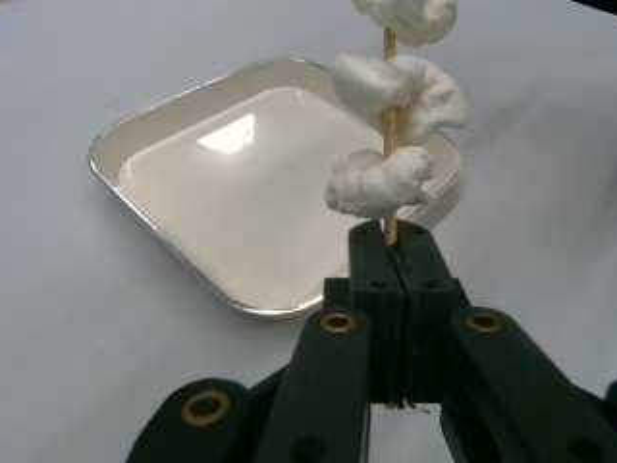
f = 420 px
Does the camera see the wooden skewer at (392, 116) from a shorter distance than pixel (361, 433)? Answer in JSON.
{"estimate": false}
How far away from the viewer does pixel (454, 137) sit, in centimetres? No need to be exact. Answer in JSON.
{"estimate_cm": 26}
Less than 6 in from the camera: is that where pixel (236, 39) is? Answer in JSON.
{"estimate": false}
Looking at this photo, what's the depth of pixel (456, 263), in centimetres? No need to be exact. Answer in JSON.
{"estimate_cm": 20}
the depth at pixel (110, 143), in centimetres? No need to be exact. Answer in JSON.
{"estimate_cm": 22}
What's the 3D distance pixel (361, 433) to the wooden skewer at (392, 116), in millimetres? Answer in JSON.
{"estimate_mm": 66}
